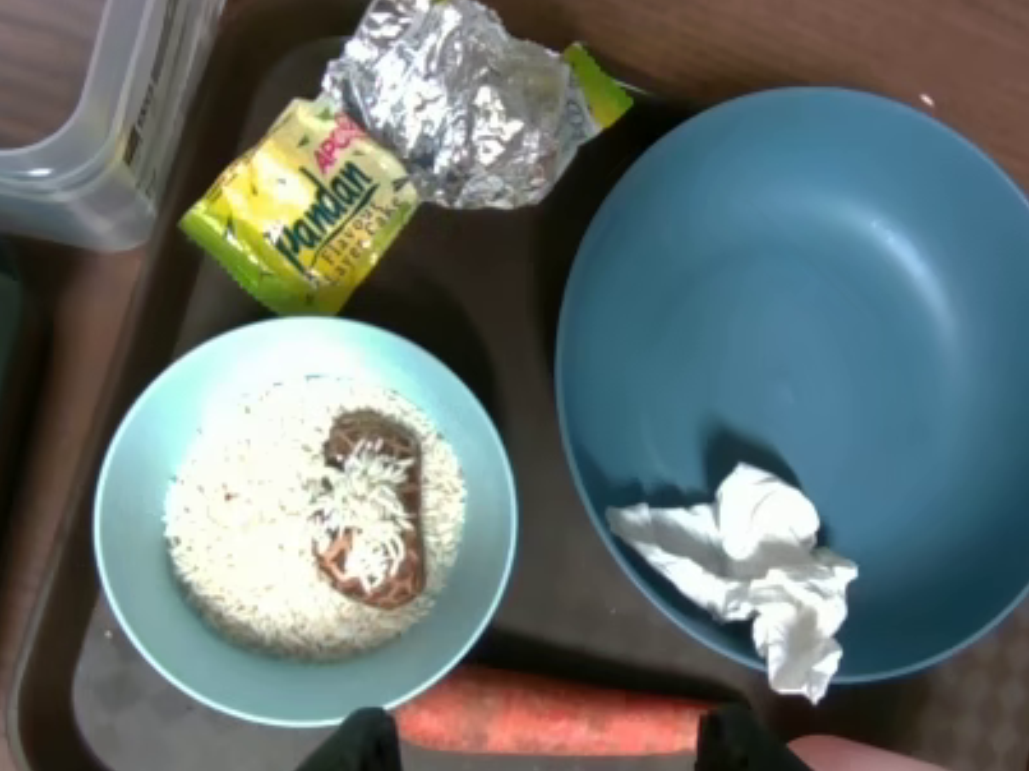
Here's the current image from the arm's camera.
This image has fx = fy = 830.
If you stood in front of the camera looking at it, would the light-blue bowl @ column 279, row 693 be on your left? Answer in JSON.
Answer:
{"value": "no"}
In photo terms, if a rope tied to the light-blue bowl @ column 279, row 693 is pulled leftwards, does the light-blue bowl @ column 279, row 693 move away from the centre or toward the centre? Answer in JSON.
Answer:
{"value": "away from the centre"}
